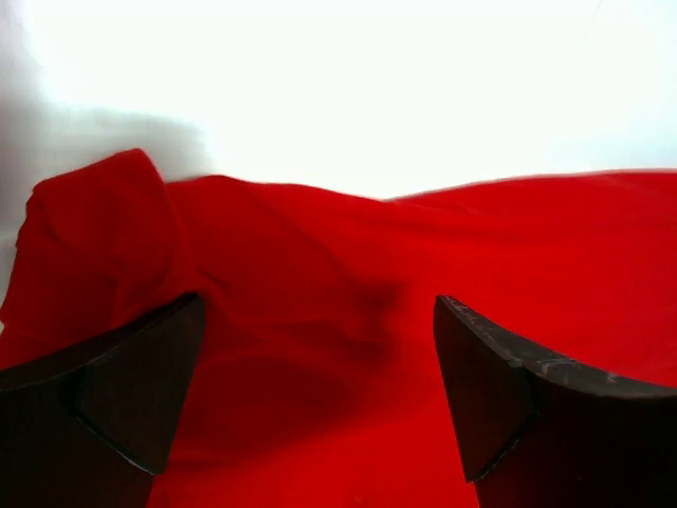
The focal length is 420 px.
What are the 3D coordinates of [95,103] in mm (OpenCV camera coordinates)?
(-72, -47, 126)

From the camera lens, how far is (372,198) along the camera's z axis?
0.546 ft

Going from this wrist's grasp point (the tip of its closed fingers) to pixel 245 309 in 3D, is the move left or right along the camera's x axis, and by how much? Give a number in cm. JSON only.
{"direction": "left", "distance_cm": 2.6}

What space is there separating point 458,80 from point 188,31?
105 mm

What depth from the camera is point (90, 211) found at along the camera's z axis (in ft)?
0.424

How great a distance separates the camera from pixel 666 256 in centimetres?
23.1

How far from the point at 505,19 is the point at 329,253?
0.402ft

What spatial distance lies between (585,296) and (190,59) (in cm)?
21.4

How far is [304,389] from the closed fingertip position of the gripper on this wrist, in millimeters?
39

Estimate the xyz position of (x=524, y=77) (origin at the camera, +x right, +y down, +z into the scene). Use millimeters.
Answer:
(85, -79, 181)

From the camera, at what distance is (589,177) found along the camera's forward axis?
20.7cm

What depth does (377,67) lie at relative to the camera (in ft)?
0.511

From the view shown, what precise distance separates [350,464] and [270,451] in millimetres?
42

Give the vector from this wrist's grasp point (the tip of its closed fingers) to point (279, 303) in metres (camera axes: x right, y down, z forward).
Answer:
(-0.014, 0.000, 0.007)

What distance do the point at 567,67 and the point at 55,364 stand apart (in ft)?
0.733

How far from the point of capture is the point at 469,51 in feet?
0.552

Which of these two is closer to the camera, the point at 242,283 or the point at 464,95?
the point at 242,283

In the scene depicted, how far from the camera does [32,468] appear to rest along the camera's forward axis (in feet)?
0.224

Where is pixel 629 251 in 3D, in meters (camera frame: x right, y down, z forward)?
(0.161, -0.004, 0.221)

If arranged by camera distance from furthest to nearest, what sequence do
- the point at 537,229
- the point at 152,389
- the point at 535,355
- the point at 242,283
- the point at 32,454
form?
the point at 537,229 > the point at 242,283 > the point at 152,389 > the point at 535,355 > the point at 32,454

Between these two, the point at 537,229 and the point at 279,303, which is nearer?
the point at 279,303

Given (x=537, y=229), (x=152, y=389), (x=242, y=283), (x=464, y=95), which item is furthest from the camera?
(x=537, y=229)

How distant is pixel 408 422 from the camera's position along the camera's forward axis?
0.187 meters

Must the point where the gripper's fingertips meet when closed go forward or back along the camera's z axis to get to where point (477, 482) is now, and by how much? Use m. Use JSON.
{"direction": "back", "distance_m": 0.044}

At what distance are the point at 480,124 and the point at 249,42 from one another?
3.99 inches

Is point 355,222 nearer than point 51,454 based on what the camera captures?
No

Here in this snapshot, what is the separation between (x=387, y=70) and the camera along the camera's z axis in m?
0.158
